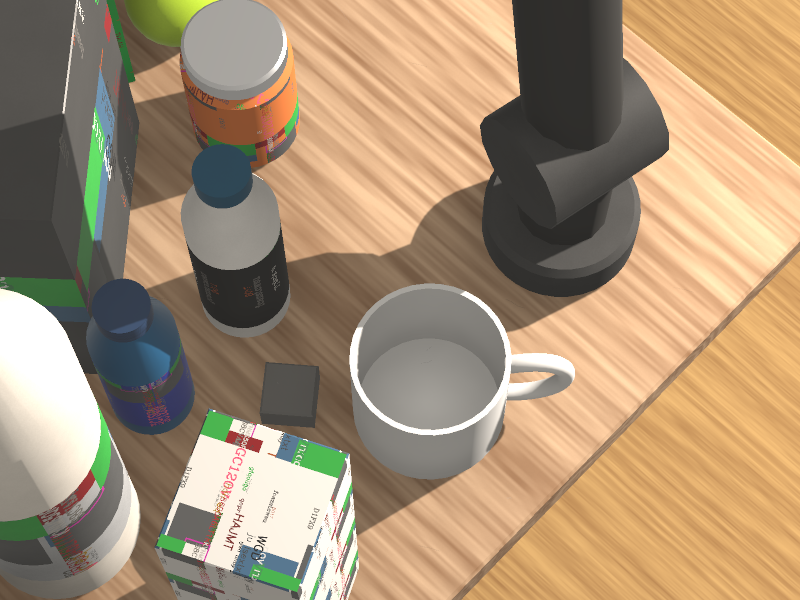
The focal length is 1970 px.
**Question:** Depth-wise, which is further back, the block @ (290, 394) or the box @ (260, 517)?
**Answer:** the block

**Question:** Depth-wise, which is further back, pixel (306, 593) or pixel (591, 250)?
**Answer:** pixel (591, 250)

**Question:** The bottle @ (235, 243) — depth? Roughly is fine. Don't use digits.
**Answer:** one thousand twenty-three millimetres

